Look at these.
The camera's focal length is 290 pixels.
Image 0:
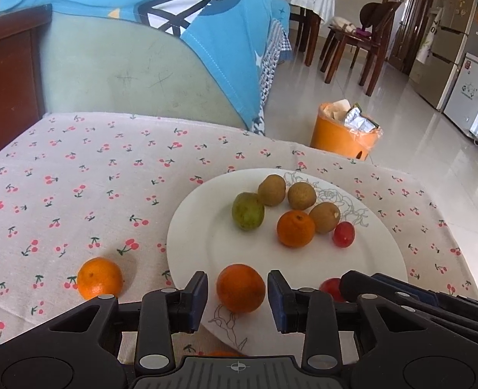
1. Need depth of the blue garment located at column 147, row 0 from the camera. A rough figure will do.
Approximately 11 inches.
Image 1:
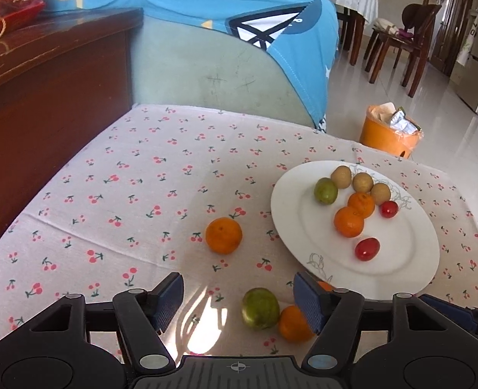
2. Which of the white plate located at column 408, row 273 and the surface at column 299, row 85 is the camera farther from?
The surface at column 299, row 85.
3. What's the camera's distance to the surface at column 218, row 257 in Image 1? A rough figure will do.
Approximately 10 inches.
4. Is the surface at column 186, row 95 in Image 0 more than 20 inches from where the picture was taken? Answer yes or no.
No.
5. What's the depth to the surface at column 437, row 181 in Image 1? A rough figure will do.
Approximately 16 inches.
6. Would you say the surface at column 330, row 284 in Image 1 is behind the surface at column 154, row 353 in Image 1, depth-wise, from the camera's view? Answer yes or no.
Yes.
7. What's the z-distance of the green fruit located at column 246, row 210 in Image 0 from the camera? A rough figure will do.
Approximately 9 inches.
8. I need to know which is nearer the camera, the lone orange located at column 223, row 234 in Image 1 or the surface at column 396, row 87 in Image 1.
The lone orange located at column 223, row 234 in Image 1.
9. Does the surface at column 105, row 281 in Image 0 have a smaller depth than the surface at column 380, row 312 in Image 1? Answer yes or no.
No.
